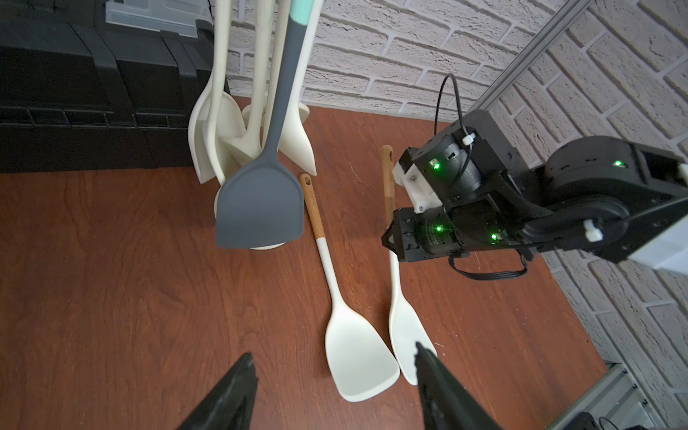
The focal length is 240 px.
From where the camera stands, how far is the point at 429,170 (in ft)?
0.78

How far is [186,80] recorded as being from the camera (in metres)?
0.27

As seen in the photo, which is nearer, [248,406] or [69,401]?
[248,406]

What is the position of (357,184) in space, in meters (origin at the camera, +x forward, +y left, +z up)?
(0.508, -0.039, 0.074)

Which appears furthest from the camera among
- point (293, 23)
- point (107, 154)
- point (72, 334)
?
point (107, 154)

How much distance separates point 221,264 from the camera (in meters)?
0.35

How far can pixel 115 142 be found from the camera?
0.30 m

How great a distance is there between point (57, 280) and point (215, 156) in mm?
255

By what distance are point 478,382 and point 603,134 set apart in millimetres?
583

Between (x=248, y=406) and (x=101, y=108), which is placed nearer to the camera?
(x=248, y=406)

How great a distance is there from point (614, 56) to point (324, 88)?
0.63 metres

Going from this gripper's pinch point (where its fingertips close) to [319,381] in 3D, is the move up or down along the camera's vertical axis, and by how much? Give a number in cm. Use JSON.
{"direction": "down", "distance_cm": 15.4}

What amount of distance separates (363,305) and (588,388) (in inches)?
20.86

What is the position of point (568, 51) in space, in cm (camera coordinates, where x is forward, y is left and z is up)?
(58.1, -55.4, 38.5)

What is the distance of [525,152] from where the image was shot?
2.233 feet

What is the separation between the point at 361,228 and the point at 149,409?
0.37 meters

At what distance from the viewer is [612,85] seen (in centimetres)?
52.3

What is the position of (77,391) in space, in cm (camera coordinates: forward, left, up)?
(25.2, 27.4, -16.6)

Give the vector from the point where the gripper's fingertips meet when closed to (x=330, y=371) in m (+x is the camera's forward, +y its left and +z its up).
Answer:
(0.234, 0.011, -0.141)

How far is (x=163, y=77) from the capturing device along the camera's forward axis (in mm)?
264

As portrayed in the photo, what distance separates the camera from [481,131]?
0.690ft

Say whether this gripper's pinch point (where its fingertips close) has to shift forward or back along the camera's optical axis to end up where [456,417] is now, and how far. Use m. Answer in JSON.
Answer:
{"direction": "back", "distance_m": 0.032}

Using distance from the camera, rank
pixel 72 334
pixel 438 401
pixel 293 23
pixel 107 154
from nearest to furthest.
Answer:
1. pixel 438 401
2. pixel 293 23
3. pixel 72 334
4. pixel 107 154

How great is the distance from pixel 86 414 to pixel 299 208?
29.5 centimetres

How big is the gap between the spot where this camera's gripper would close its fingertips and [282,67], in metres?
0.16

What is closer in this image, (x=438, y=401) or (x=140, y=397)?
(x=438, y=401)

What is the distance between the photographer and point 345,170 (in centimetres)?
51.3
